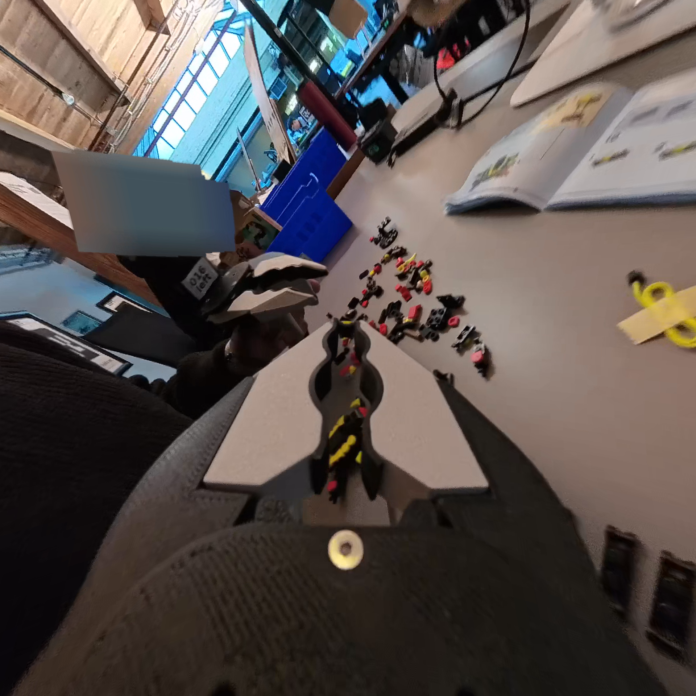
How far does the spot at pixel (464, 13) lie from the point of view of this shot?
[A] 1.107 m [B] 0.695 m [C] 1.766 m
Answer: C
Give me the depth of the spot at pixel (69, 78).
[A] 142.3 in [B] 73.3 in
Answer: A
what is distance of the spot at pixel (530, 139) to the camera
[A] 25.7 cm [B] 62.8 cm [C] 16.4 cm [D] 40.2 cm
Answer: A
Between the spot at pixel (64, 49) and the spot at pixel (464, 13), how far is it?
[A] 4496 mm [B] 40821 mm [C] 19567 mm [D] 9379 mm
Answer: A
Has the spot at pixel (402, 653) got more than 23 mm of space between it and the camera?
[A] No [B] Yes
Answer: B
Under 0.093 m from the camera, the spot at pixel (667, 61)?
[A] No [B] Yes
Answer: A
